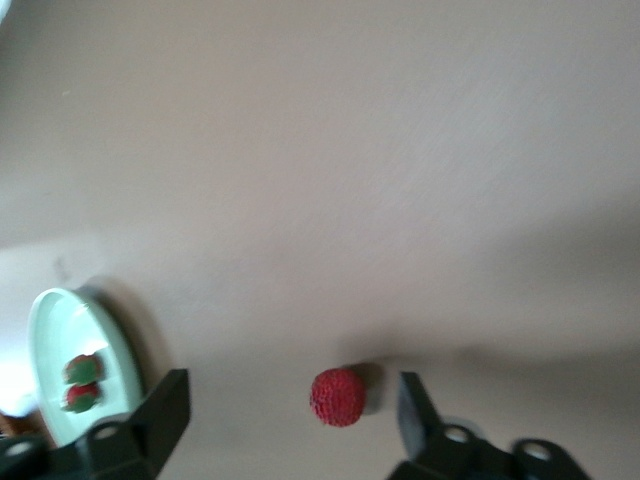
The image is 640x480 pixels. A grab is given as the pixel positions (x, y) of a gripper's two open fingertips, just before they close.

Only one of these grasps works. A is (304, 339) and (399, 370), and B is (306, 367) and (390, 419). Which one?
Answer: B

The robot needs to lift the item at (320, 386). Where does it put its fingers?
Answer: [[317, 353], [378, 425]]

